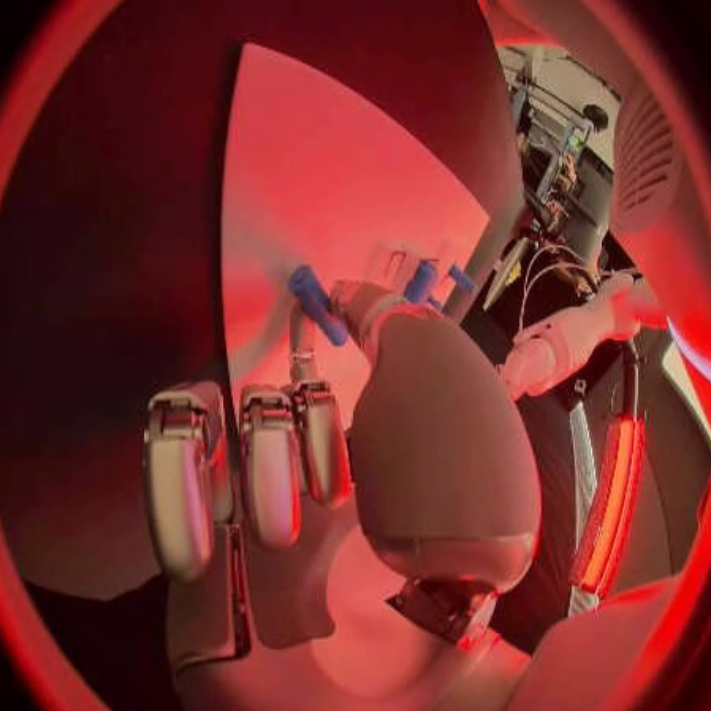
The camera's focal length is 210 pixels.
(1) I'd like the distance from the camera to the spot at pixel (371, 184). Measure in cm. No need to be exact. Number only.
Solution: 11
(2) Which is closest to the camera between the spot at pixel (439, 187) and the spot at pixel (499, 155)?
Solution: spot at pixel (439, 187)
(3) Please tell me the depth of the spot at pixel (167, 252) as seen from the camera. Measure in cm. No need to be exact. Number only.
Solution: 6
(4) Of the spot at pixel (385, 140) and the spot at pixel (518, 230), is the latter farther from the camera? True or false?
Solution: True
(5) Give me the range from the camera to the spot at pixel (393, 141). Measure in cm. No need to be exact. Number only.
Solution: 10
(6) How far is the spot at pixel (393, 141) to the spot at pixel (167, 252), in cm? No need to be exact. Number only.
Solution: 13
